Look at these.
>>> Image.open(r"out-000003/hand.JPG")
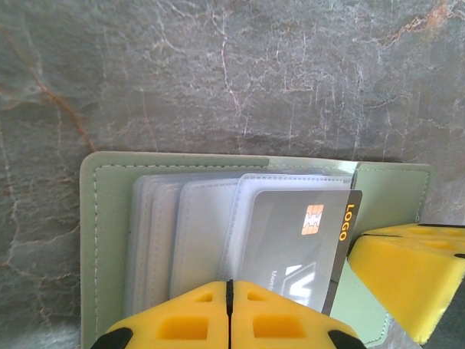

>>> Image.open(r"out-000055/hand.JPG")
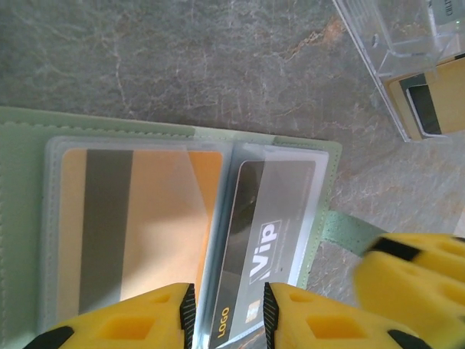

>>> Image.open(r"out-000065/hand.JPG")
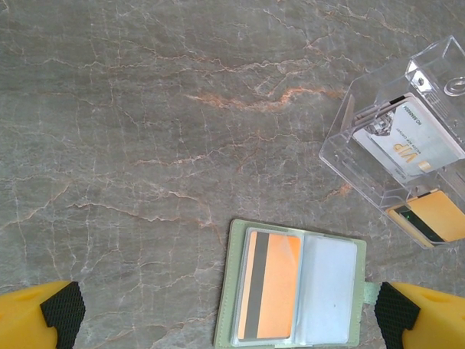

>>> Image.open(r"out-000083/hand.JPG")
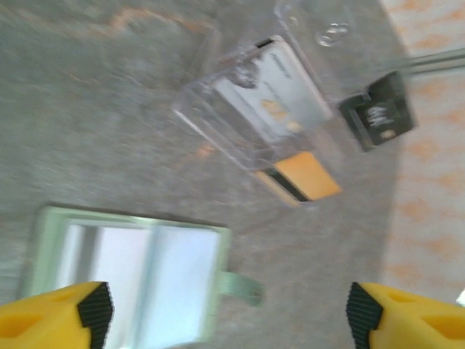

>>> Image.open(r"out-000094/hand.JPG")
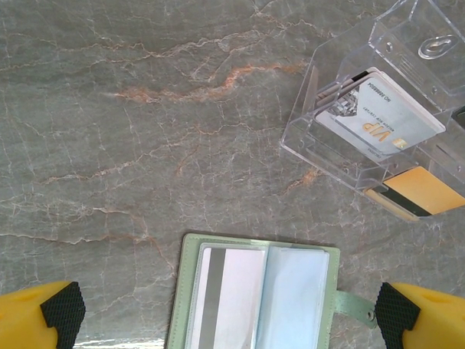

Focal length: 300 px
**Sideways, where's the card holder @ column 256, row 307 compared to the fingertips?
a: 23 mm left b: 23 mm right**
b

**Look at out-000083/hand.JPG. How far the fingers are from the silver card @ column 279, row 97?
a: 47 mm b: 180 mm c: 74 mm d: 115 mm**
b

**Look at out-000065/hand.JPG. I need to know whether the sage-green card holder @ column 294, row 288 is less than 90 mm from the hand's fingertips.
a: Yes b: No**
b

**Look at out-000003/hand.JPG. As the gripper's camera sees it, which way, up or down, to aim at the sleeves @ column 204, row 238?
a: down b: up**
b

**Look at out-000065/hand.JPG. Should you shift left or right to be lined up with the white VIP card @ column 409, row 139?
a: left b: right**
b

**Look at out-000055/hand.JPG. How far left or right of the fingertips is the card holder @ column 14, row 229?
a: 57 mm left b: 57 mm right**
a

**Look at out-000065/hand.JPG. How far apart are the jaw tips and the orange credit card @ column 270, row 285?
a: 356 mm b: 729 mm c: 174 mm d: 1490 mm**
c

